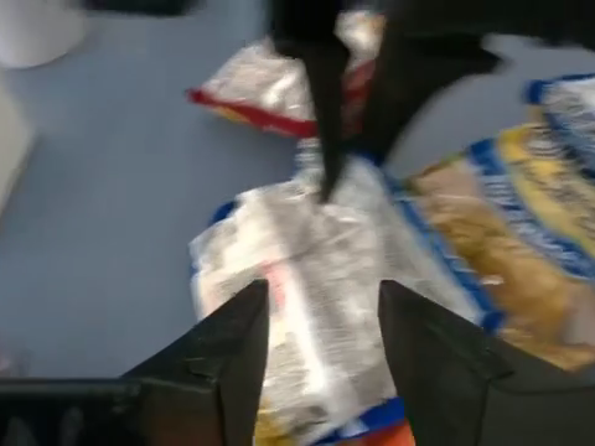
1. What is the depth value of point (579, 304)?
16 cm.
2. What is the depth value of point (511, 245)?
17 cm.
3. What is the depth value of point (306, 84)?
14 cm.
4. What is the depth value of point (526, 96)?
23 cm.
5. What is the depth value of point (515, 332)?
16 cm.
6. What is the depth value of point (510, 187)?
20 cm.
